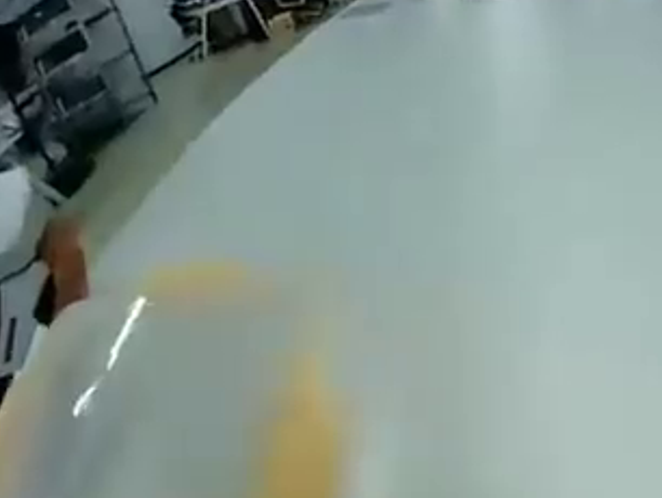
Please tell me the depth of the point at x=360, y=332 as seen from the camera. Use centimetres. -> It's about 23.1 centimetres away.
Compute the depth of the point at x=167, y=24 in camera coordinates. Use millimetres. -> About 4981 millimetres.
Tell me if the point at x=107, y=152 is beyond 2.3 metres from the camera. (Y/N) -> Y
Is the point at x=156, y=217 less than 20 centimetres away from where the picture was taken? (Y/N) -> N
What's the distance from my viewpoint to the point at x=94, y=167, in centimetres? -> Maybe 326.3 centimetres.
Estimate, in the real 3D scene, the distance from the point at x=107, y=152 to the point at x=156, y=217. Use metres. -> That's roughly 3.587 metres.
